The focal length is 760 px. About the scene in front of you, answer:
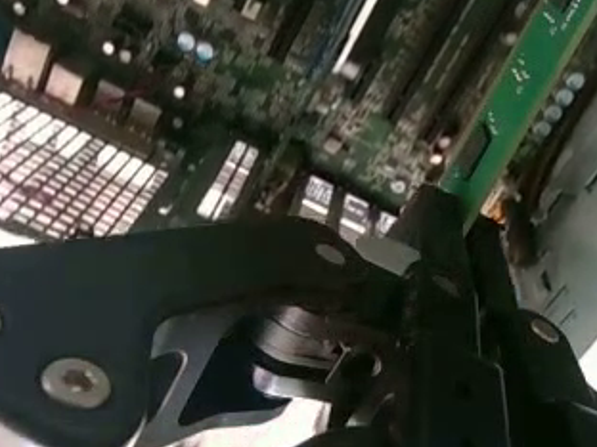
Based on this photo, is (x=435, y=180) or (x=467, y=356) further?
(x=435, y=180)

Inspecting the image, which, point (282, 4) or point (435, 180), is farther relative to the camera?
point (435, 180)

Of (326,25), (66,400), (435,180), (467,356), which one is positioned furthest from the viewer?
(435,180)

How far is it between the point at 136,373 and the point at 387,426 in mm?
31

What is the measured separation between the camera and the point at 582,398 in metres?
0.11

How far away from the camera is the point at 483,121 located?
0.17 m

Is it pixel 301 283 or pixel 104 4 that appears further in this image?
pixel 104 4

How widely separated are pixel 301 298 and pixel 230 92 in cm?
28.9

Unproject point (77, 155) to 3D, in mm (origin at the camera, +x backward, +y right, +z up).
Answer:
(-345, -94, 29)

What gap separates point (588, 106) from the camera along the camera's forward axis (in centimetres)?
35.9

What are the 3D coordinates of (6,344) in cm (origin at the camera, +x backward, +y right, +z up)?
(-7.8, -2.9, -1.2)

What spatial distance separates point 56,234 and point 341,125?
0.509 ft

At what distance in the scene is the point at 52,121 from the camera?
36.1 cm

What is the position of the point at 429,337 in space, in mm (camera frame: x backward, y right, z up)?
(-102, 18, -16)

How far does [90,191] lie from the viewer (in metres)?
0.33

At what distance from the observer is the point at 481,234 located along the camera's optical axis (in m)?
0.15

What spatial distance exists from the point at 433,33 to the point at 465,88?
0.101 ft

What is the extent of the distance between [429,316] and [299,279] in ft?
0.07

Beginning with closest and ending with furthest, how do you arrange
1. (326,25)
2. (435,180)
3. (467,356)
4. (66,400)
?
(66,400) < (467,356) < (326,25) < (435,180)

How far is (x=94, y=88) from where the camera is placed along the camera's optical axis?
0.38 m

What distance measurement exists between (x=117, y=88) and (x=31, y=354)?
1.031 ft

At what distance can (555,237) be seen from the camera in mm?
326

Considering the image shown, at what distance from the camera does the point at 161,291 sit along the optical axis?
0.09 m
